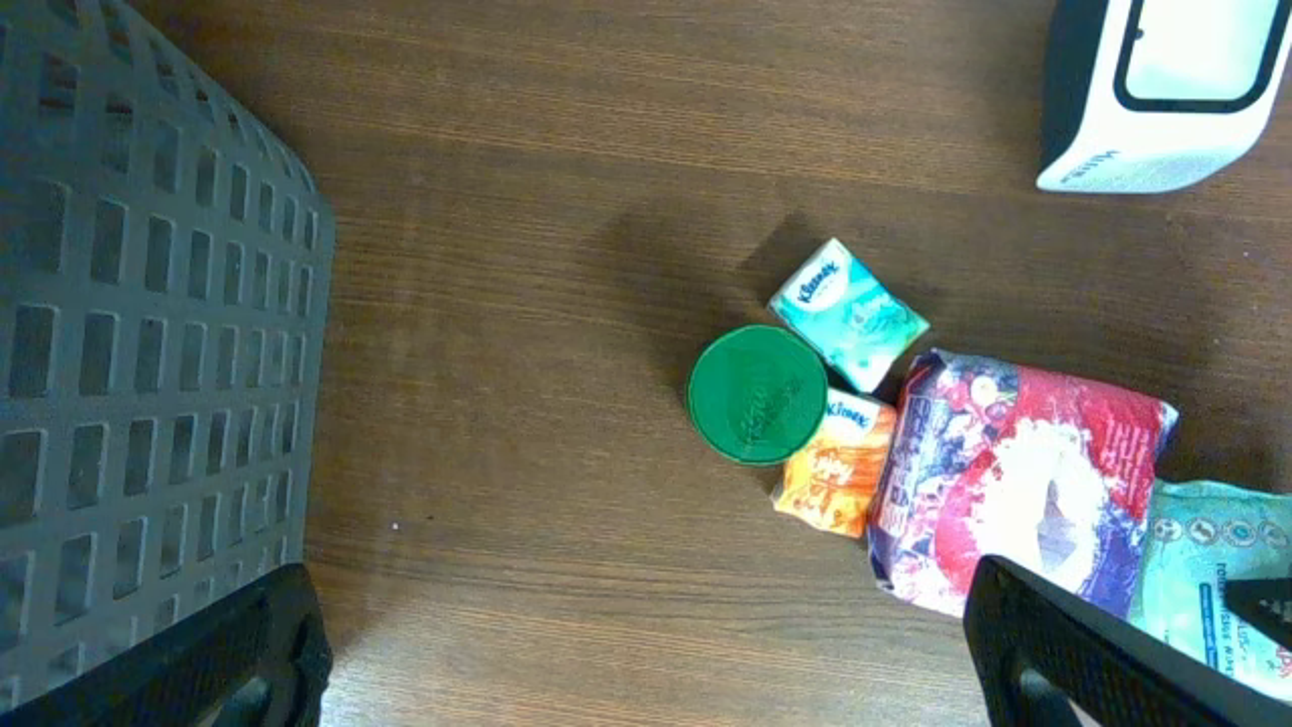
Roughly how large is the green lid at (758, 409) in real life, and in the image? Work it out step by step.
Real size: about 6.5 cm
Edges: (758, 326), (758, 463)
Size in pixels = 463 - 326 = 137 px
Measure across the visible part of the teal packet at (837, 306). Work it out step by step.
Real size: about 7.2 cm
Edges: (799, 271), (896, 360)
Size in pixels = sqrt((896 - 799)^2 + (360 - 271)^2) = 132 px
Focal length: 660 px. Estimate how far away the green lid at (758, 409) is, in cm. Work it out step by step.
Depth = focal length * real size / size in pixels = 660 * 6.5 / 137 = 31.3 cm
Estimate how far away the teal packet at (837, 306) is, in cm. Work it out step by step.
Depth = focal length * real size / size in pixels = 660 * 7.2 / 132 = 36.0 cm
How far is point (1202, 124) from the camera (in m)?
0.321
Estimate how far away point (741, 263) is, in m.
0.393
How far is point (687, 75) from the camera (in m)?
0.397
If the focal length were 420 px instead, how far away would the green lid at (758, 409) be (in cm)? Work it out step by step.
Depth = focal length * real size / size in pixels = 420 * 6.5 / 137 = 19.9 cm
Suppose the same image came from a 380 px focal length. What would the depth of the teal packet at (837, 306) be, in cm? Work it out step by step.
Depth = focal length * real size / size in pixels = 380 * 7.2 / 132 = 20.7 cm
